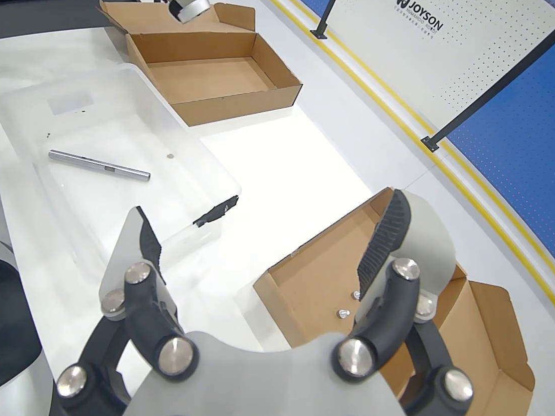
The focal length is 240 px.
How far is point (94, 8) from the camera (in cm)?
72.0
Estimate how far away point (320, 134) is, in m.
0.60
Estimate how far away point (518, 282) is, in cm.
142.3
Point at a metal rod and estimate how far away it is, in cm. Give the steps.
Location: (67, 158)
Edge pixels: (48, 153), (149, 177)
Span in pixels = √((149 - 48)² + (177 - 153)²) = 104 px
True span ≈ 15.2 cm
Depth = focal length × true span / span in pixels = 240 × 15.2 / 104 = 35.1 cm
